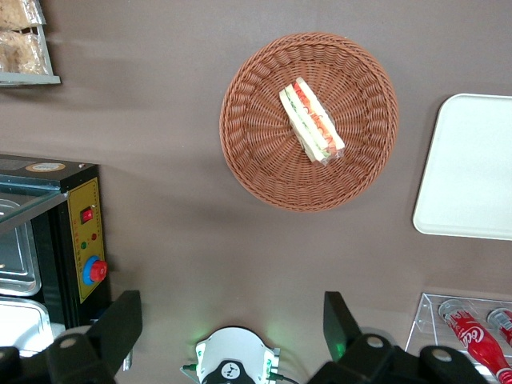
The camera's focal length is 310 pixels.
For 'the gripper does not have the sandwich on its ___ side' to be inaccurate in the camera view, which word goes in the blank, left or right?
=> right
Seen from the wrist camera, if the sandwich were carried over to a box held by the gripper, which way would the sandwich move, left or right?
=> left
